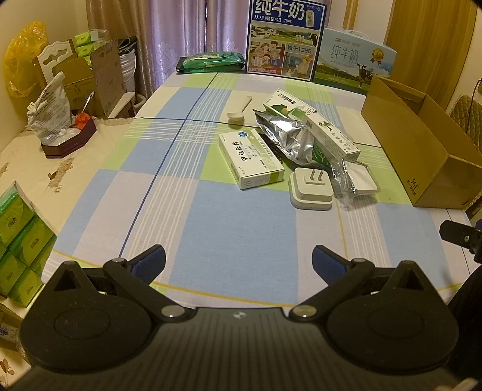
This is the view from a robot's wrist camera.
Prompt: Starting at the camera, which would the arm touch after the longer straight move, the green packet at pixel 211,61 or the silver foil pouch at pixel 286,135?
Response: the green packet

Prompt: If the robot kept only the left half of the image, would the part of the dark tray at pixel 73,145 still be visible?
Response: yes

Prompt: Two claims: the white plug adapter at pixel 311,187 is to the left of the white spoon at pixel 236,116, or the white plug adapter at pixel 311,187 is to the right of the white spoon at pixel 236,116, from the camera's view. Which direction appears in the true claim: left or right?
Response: right

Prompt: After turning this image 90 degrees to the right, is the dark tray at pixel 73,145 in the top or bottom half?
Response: top

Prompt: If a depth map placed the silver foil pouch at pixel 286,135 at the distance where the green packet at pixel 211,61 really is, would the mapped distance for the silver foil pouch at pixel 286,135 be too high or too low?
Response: too high

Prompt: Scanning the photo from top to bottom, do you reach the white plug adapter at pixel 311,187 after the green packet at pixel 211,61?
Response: yes

